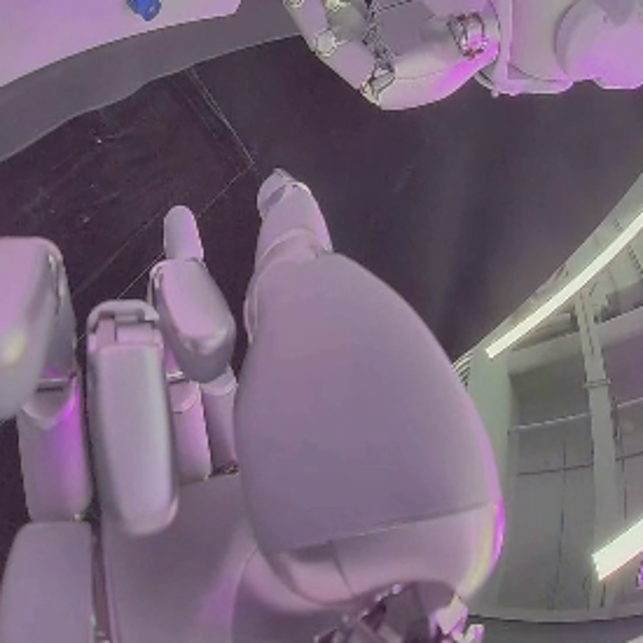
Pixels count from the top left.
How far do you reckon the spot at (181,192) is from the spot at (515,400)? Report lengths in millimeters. Taking depth into account, the spot at (181,192) and the spot at (515,400) are 3164 mm apart.
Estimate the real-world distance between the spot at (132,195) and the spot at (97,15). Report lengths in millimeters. The vector from the spot at (132,195) to the spot at (97,15) has a length of 580 mm.
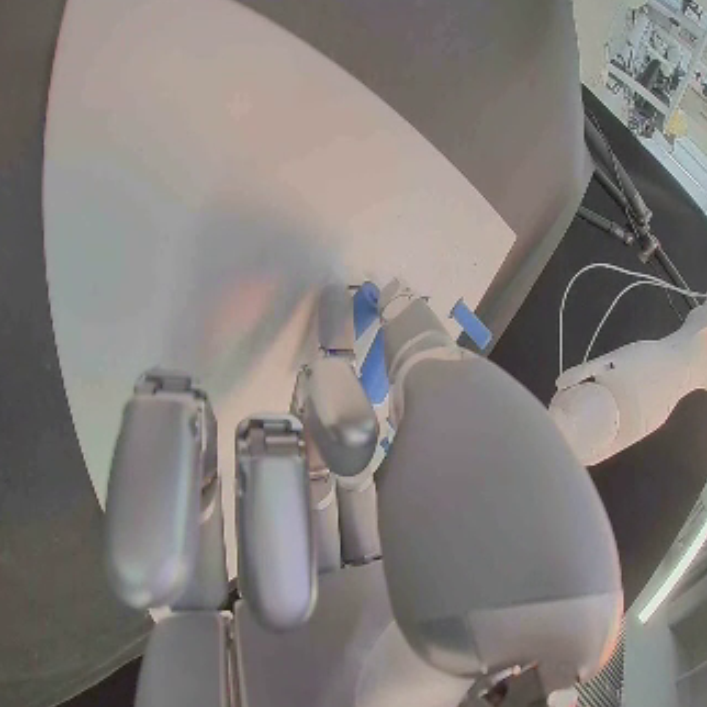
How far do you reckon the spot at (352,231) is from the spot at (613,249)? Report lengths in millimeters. Taking depth into account, the spot at (352,231) and the spot at (613,249) are 764 mm apart.
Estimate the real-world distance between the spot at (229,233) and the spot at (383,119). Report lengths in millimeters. The vector from the spot at (229,233) to the spot at (383,119) has a length of 69 mm.
